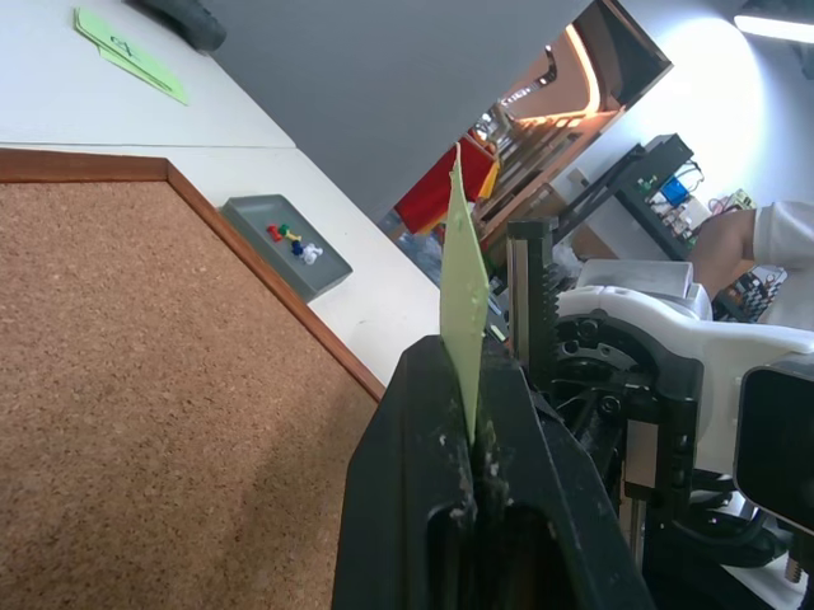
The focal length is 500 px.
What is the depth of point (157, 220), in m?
0.26
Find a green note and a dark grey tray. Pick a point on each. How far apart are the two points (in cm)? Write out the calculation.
Green note: pixel (117, 50), depth ≈ 40.5 cm
Dark grey tray: pixel (249, 215), depth ≈ 37.3 cm
Difference in the image plane ≈ 18.7 cm
Depth difference = 40.5 - 37.3 = 3.2 cm
Total distance = √(difference in the image plane² + depth difference²) = √(18.7² + 3.2²) = 19.0 cm
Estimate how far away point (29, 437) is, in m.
0.14
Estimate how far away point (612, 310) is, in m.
0.16
